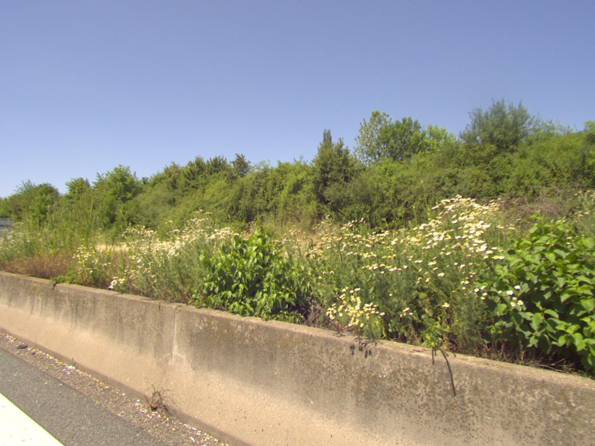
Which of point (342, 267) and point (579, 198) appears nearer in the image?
point (342, 267)

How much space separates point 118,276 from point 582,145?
82.3 feet

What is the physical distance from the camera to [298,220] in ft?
115

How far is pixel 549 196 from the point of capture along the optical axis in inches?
920

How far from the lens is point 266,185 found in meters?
37.7

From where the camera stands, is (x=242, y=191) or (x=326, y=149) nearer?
(x=326, y=149)

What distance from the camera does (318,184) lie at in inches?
1328

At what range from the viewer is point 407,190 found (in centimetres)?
2833

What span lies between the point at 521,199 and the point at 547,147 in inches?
148

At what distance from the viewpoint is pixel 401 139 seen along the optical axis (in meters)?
42.7

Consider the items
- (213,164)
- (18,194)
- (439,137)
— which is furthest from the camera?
(18,194)

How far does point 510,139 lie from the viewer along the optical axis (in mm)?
27175

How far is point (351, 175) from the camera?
33445mm

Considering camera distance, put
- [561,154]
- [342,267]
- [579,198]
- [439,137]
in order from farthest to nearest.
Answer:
[439,137] > [561,154] > [579,198] > [342,267]

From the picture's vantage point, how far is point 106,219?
5191cm

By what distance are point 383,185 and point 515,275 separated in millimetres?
26987

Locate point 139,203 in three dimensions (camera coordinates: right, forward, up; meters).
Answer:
(-18.97, 49.00, 2.27)

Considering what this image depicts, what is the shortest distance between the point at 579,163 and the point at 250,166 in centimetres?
2745

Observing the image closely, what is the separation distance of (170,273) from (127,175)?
6036 cm

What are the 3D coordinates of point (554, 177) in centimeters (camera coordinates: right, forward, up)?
(1448, 2391, 247)

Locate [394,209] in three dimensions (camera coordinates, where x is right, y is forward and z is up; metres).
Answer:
(6.54, 28.34, 0.90)

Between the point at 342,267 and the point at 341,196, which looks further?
the point at 341,196

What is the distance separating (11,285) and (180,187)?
42.2 meters
